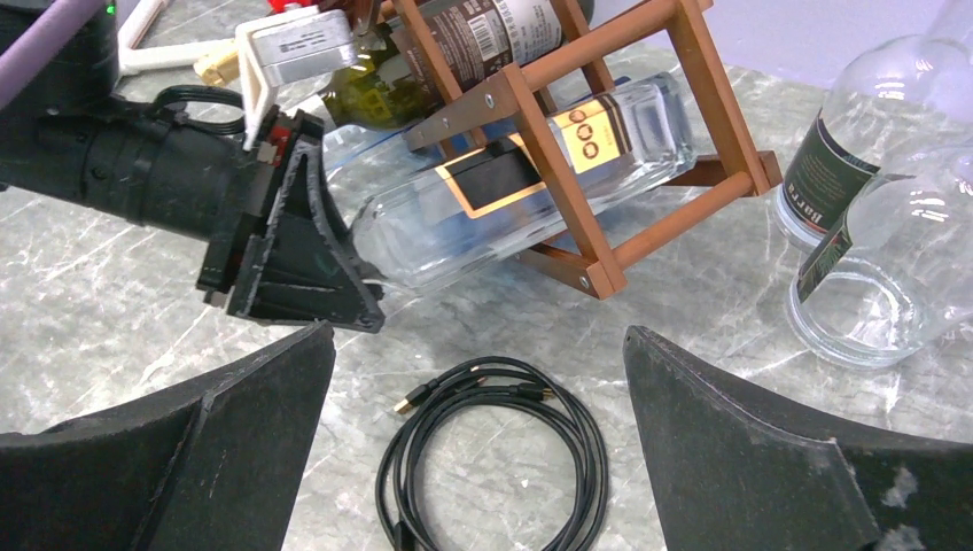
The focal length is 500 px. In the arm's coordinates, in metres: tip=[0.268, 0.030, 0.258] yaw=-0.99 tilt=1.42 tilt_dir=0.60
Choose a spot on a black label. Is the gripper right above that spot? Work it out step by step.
Black label: pixel (825, 177)
Going straight down, the gripper lands at: (533, 476)
Offset right in the picture ≈ 0.225 m
Offset up in the picture ≈ 0.186 m
Picture right, in the arm's axes = (cos(yaw), sin(yaw)) = (cos(-0.99), sin(-0.99)) = (0.549, -0.836)
Picture up, in the arm's axes = (-sin(yaw), cos(yaw)) = (0.836, 0.549)
Move = offset right × picture right + offset up × picture up = 0.225 × (0.549, -0.836) + 0.186 × (0.836, 0.549) = (0.279, -0.086) m
Target = tip + move = (0.268, 0.030) + (0.279, -0.086) = (0.547, -0.056) m
Distance to move = √(0.279² + (-0.086)²) = 0.292 m
Lined up (within 0.02 m)? 0.292 ≥ 0.02, so no
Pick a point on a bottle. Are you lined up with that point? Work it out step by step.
Bottle: pixel (896, 106)
Going straight down, the gripper lands at: (533, 476)
Offset right in the picture ≈ 0.248 m
Offset up in the picture ≈ 0.195 m
Picture right, in the arm's axes = (cos(yaw), sin(yaw)) = (cos(-0.99), sin(-0.99)) = (0.549, -0.836)
Picture up, in the arm's axes = (-sin(yaw), cos(yaw)) = (0.836, 0.549)
Move = offset right × picture right + offset up × picture up = 0.248 × (0.549, -0.836) + 0.195 × (0.836, 0.549) = (0.299, -0.100) m
Target = tip + move = (0.268, 0.030) + (0.299, -0.100) = (0.567, -0.070) m
Distance to move = √(0.299² + (-0.100)²) = 0.315 m
Lined up (within 0.02 m)? 0.315 ≥ 0.02, so no
